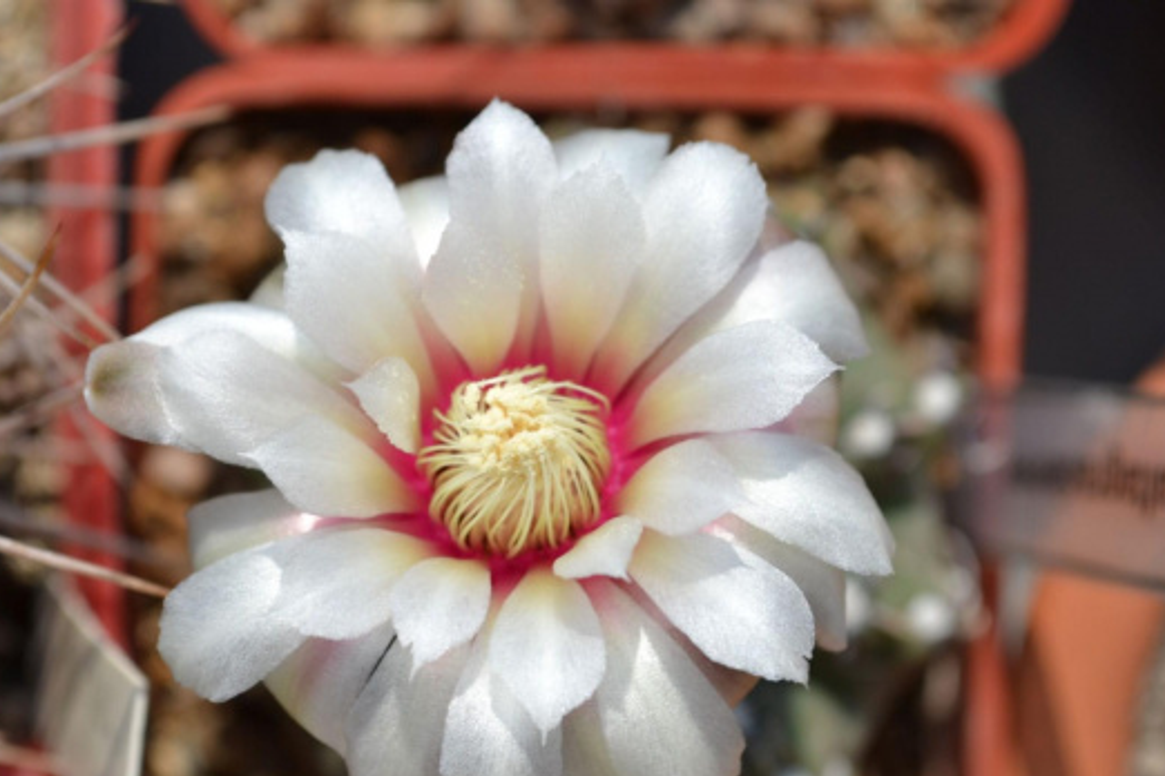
Query: How wide must the gripper open to fit around the white petal at (210, 382) (centimeters)? Number only.
Result: 1.0
Query: Can I get the width of the pink flower center (centimeters)? Number only.
Result: 1.4
Query: Can you tell how far the plastic label tag at (92, 719) is from the camera (centimeters)? Number only.
Result: 16.7
